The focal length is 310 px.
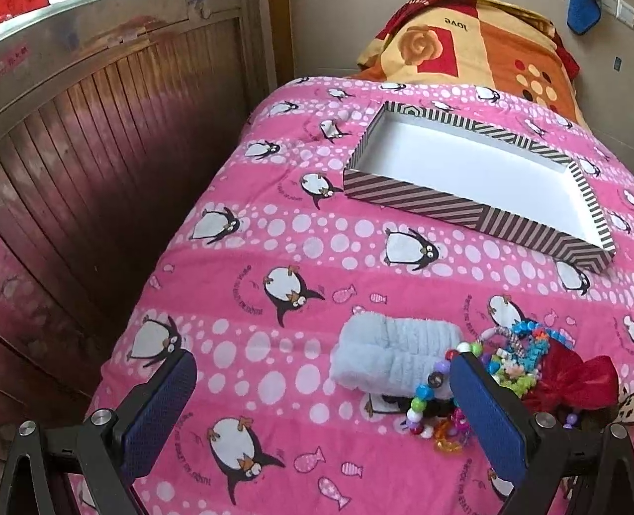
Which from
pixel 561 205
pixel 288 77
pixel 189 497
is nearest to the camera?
pixel 189 497

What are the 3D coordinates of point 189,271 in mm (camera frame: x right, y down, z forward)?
(-118, 12, 266)

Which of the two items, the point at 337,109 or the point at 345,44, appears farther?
the point at 345,44

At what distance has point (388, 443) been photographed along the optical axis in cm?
16.7

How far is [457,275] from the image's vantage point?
253mm

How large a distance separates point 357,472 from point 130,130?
17.85 inches

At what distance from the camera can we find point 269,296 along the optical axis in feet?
0.806

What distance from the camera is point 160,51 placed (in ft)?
1.111

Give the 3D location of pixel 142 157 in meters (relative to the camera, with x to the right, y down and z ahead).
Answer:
(-0.251, -0.147, 0.376)

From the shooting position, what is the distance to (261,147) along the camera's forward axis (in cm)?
39.0

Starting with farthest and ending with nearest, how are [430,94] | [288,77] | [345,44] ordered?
[288,77]
[345,44]
[430,94]

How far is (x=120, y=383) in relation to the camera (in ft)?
0.627

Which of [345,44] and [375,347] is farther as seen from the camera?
[345,44]

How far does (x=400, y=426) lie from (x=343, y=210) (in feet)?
0.700

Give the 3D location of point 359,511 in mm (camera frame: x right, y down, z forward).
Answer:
(25, 152, 137)

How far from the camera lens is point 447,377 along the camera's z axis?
0.513 feet

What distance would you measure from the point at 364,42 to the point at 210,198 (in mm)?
694

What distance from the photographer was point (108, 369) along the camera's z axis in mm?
202

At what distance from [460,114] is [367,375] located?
0.488 metres

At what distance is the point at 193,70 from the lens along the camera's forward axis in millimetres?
439

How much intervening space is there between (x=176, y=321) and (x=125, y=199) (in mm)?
233

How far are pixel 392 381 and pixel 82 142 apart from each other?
0.387m

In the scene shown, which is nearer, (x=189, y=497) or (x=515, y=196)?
(x=189, y=497)
